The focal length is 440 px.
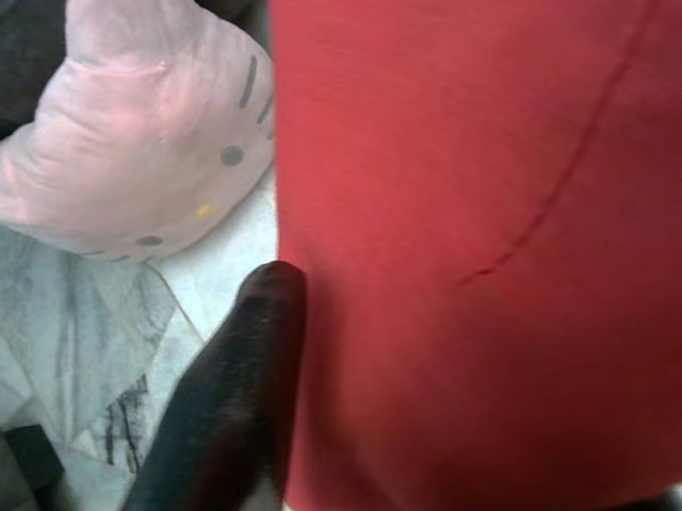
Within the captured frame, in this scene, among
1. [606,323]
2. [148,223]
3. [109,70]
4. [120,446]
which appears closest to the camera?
[606,323]

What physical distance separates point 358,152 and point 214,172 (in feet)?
1.805

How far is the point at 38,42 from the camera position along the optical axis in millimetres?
444

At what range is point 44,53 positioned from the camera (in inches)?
17.92

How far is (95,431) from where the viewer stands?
837 mm

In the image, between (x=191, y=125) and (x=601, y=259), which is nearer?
(x=601, y=259)

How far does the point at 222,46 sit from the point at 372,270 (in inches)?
20.61

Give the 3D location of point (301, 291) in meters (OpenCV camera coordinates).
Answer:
(-0.008, 0.007, 0.076)

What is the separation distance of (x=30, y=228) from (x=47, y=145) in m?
0.126

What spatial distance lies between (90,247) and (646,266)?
682mm

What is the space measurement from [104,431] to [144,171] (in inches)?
22.97

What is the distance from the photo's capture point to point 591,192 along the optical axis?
7.2 cm

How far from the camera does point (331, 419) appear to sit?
78mm

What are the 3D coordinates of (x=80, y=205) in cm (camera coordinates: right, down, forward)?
(-32.7, -6.0, 52.9)

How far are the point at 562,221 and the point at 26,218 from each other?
62.5 centimetres

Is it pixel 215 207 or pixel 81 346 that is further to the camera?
pixel 81 346

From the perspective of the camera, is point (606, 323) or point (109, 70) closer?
point (606, 323)

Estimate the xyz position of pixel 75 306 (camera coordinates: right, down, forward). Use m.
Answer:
(-0.541, 0.104, 0.857)

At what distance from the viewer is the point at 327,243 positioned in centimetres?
8.8

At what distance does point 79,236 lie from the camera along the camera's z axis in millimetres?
575

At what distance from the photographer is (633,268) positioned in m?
0.069

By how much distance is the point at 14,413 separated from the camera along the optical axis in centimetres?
91.2

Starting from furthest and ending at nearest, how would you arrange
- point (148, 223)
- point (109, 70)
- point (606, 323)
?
point (148, 223) → point (109, 70) → point (606, 323)
